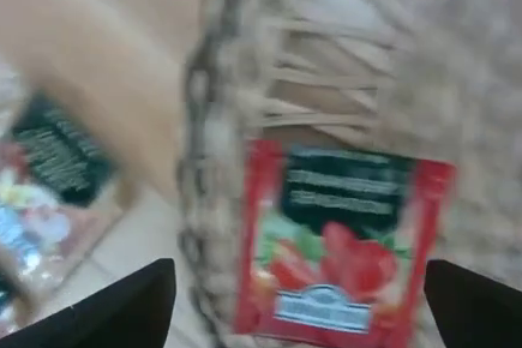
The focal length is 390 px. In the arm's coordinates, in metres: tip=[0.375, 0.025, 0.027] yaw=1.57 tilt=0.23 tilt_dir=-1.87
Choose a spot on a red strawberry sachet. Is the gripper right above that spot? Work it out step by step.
Red strawberry sachet: pixel (341, 216)
Where the gripper would land: (312, 235)
Offset right in the picture ≈ 0.009 m
Offset up in the picture ≈ 0.007 m
Picture right, in the arm's axes = (cos(yaw), sin(yaw)) = (cos(1.57), sin(1.57)) = (0.001, 1.000)
Picture up, in the arm's axes = (-sin(yaw), cos(yaw)) = (-1.000, 0.001)
Move = offset right × picture right + offset up × picture up = 0.009 × (0.001, 1.000) + 0.007 × (-1.000, 0.001) = (-0.007, 0.009) m
New position = tip + move = (0.375, 0.025) + (-0.007, 0.009) = (0.368, 0.034) m
Length of the move = √((-0.007)² + 0.009²) = 0.011 m
Lined up (within 0.02 m)? 0.011 < 0.02, so yes
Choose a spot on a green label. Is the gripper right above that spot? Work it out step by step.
Green label: pixel (69, 162)
Where the gripper would land: (312, 235)
Offset right in the picture ≈ -0.096 m
Offset up in the picture ≈ 0.021 m
Picture right, in the arm's axes = (cos(yaw), sin(yaw)) = (cos(1.57), sin(1.57)) = (0.001, 1.000)
Picture up, in the arm's axes = (-sin(yaw), cos(yaw)) = (-1.000, 0.001)
Move = offset right × picture right + offset up × picture up = -0.096 × (0.001, 1.000) + 0.021 × (-1.000, 0.001) = (-0.021, -0.096) m
New position = tip + move = (0.375, 0.025) + (-0.021, -0.096) = (0.354, -0.071) m
Length of the move = √((-0.021)² + (-0.096)²) = 0.098 m
Lined up (within 0.02 m)? 0.098 ≥ 0.02, so no
